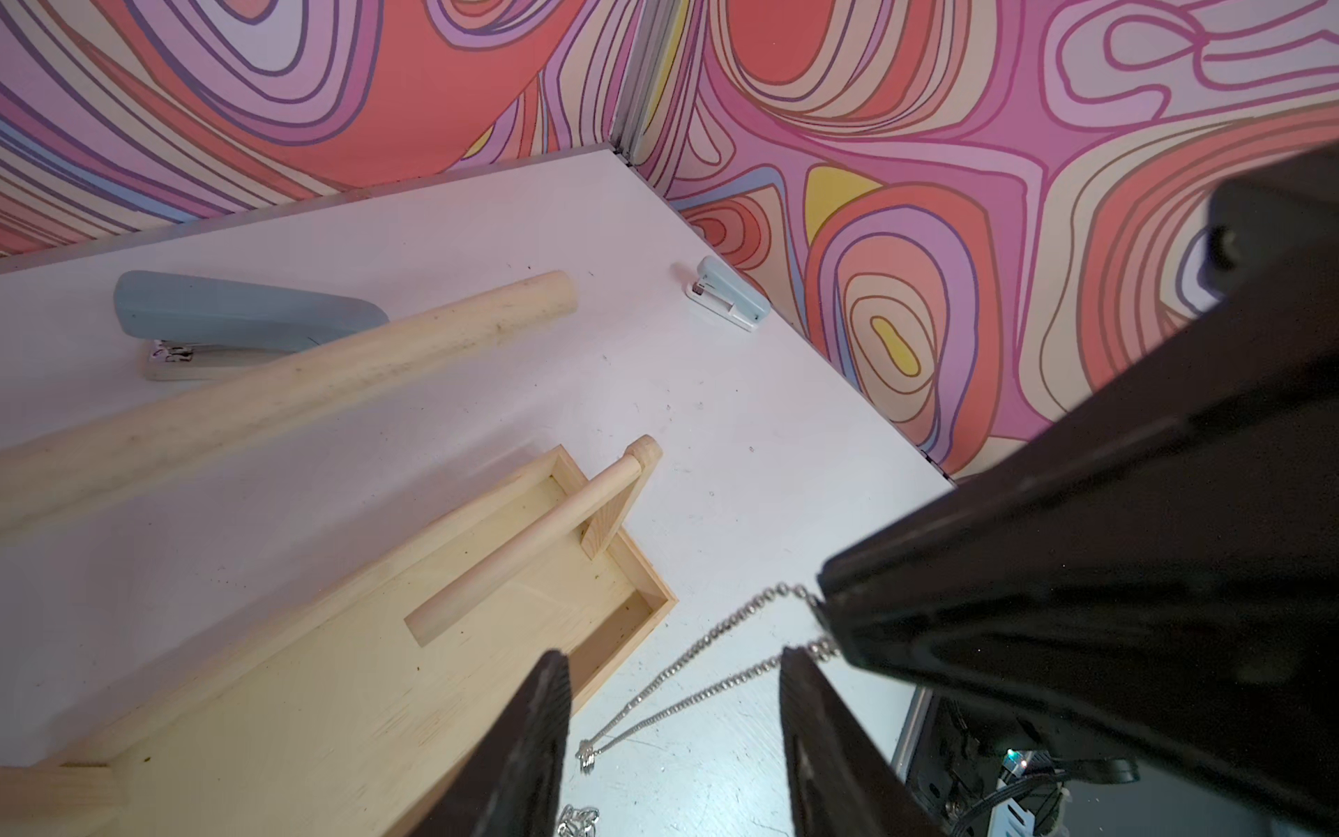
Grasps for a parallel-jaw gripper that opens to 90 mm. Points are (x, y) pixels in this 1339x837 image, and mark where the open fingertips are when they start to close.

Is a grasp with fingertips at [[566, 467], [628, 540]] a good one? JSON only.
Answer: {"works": true}

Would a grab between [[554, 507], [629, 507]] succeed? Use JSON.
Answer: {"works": false, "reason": "finger_hits_object"}

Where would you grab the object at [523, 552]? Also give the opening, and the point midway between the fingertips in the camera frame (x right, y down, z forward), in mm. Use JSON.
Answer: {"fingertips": [[529, 515], [567, 571]], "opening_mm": 37, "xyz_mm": [-68, 68, 259]}

